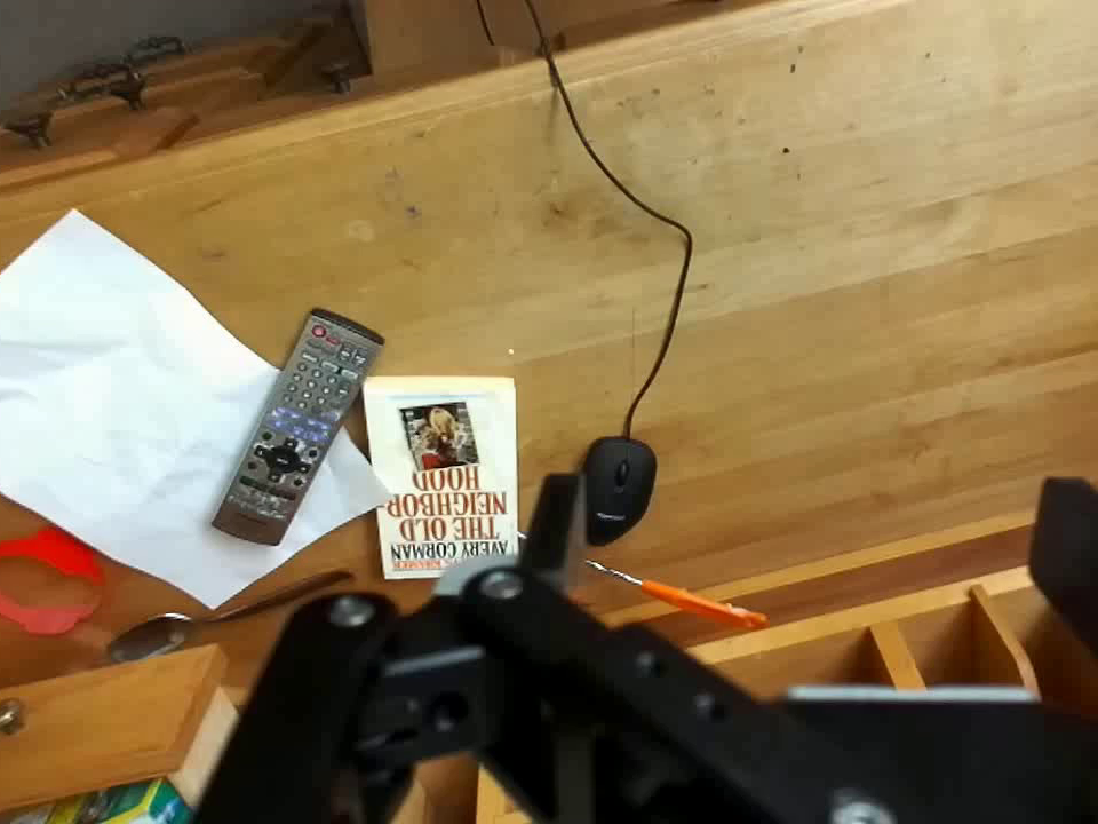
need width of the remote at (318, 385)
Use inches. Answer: Roughly 1.9 in.
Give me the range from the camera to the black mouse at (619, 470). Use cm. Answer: Roughly 65.0 cm.
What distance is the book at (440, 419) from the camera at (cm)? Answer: Roughly 60.5 cm.
